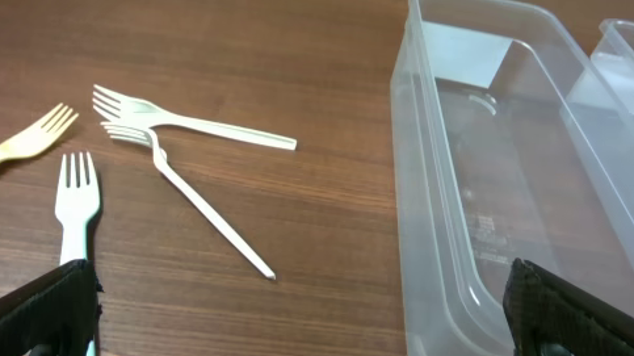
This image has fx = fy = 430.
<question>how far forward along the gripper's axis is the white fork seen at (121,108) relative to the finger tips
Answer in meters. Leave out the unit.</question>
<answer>0.247</answer>
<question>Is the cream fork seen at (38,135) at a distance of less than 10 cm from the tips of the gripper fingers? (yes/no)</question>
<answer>No</answer>
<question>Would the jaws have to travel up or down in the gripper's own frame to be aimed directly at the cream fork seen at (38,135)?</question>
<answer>down</answer>
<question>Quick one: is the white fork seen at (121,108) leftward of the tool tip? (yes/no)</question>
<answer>Yes</answer>
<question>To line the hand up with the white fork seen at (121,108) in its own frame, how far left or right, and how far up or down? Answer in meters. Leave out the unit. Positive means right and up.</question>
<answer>-0.148, -0.064</answer>
